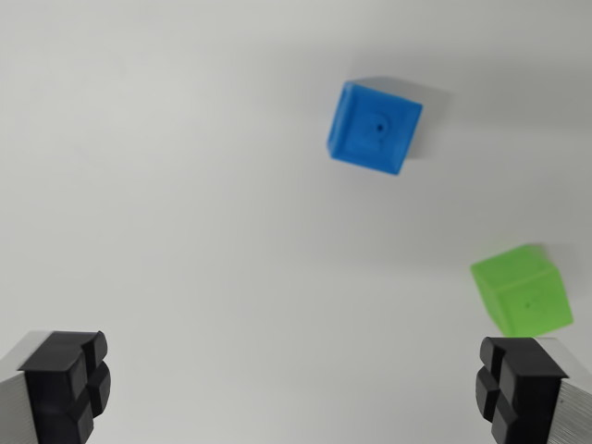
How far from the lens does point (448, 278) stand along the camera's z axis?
1.413 feet

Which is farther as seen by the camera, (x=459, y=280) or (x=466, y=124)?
(x=459, y=280)

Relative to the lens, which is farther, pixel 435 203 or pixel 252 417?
pixel 252 417

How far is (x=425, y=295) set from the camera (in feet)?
1.432

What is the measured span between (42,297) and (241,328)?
18.8 cm

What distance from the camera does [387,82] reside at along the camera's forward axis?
38.0cm

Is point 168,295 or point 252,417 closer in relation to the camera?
point 168,295

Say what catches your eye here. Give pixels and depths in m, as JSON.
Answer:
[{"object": "blue cube", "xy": [374, 126], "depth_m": 0.343}, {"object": "green cube", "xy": [523, 290], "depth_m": 0.375}, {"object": "plain white tabletop", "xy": [185, 185], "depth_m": 0.408}]

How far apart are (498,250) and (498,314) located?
0.060m

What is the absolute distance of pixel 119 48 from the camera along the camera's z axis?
37.4 cm

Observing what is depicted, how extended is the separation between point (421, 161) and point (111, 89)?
0.263 m

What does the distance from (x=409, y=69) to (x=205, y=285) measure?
0.259 m

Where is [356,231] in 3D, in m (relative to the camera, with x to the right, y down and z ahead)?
(0.048, 0.007, 0.419)

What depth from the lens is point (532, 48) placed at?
37.1 cm

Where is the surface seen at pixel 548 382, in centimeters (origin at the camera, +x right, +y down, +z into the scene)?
(4.6, 3.0, 8.9)

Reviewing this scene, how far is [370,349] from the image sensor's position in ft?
1.491

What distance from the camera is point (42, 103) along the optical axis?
0.387 meters

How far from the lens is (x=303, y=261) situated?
428 millimetres
